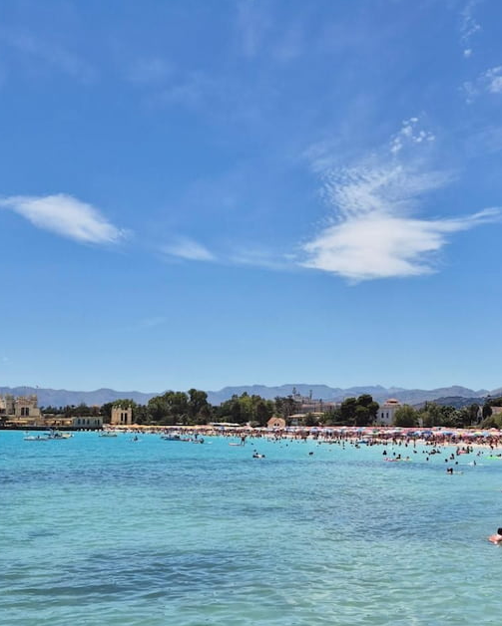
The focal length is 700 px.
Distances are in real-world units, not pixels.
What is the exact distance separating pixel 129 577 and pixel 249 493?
22422 mm

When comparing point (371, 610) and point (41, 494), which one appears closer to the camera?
point (371, 610)

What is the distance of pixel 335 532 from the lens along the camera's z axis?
74.9 ft

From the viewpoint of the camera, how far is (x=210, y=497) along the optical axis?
35.0m

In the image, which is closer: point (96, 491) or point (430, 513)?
point (430, 513)

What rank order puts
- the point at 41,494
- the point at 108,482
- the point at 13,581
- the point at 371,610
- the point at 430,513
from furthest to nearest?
the point at 108,482 > the point at 41,494 > the point at 430,513 > the point at 13,581 > the point at 371,610

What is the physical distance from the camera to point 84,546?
19.5m

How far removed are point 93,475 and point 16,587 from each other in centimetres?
3686

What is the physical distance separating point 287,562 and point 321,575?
180cm

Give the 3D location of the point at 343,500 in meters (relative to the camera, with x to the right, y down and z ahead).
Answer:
(4.65, 9.61, 33.99)

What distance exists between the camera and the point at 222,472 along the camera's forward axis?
5444cm

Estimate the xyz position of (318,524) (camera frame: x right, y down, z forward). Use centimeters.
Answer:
(249, 793, 2490)

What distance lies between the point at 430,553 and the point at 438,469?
4376 centimetres

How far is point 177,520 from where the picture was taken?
25.8 metres

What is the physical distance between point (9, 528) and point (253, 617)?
546 inches

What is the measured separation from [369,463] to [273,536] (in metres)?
51.8

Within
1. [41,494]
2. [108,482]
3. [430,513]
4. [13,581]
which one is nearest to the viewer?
[13,581]

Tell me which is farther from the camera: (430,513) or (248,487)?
(248,487)

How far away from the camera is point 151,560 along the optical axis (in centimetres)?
1736

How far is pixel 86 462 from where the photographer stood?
69.0 meters

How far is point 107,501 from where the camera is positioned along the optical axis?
32332 mm

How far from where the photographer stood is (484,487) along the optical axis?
4069 centimetres

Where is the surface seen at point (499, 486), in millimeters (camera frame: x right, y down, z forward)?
(15488, 11018, 41393)
